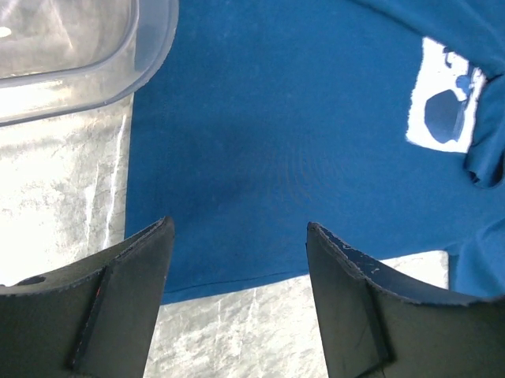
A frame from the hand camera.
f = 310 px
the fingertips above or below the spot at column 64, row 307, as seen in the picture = above
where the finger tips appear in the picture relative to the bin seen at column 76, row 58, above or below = below
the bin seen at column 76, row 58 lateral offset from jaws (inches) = left 3.8
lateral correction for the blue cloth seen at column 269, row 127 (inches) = right 0.7
